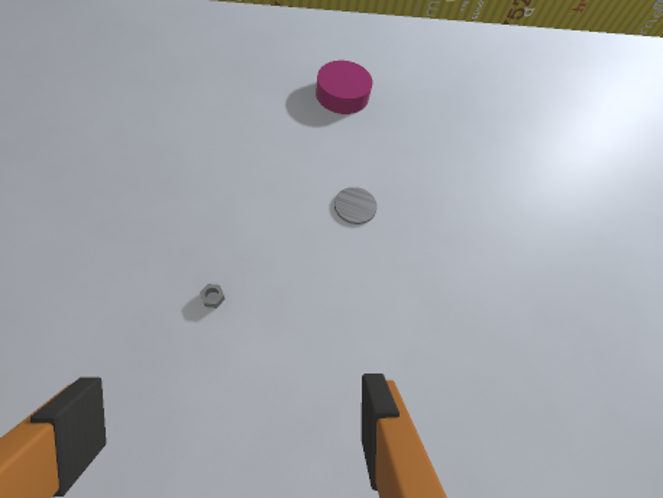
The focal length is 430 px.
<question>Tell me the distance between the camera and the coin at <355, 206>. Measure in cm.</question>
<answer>23.2 cm</answer>
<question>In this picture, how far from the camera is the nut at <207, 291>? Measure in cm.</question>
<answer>19.6 cm</answer>
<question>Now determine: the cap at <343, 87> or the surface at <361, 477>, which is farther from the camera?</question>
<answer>the cap at <343, 87></answer>
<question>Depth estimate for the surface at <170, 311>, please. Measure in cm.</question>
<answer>19.2 cm</answer>
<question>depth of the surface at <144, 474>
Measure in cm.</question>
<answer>16.0 cm</answer>
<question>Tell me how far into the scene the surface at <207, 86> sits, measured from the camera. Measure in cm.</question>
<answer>26.6 cm</answer>
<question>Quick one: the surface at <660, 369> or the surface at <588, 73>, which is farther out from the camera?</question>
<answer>the surface at <588, 73></answer>
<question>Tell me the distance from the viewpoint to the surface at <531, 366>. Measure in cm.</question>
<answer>20.1 cm</answer>
